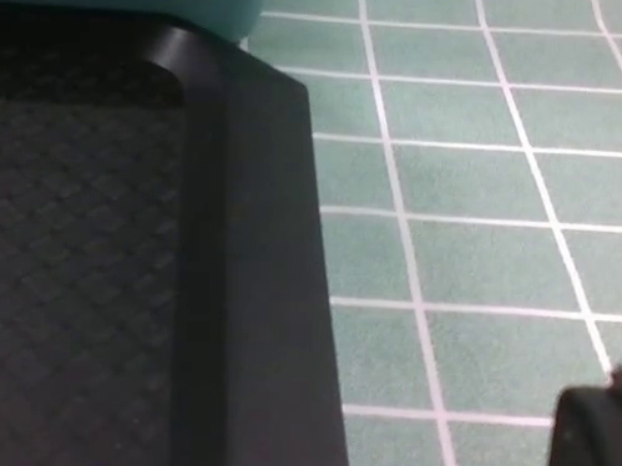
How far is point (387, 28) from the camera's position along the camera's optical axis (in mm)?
439

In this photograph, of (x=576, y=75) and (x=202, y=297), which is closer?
(x=202, y=297)

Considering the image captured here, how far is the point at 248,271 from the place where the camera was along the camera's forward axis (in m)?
0.281

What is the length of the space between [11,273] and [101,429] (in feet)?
0.200

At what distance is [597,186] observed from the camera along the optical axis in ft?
1.220

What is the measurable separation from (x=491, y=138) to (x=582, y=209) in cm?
4.3

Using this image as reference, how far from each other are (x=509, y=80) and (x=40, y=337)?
208 millimetres

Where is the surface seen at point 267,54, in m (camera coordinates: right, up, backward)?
(-0.016, 0.066, -0.416)

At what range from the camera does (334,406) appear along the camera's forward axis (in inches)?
9.80

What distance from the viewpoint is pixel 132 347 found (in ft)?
0.956

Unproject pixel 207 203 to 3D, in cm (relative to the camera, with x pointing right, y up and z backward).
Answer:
(-2.9, 0.8, -32.1)

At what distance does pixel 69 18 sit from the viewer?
38.8 centimetres

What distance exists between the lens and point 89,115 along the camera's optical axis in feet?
1.211

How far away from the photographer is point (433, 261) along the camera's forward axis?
0.335 meters

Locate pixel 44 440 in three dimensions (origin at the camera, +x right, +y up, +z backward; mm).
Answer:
(-63, -49, -265)

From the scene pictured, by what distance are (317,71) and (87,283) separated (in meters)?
0.140

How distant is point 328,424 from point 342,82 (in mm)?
187

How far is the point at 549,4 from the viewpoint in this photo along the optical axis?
1.524 ft

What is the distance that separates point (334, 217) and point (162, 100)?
78 mm

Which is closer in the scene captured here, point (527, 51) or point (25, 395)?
point (25, 395)
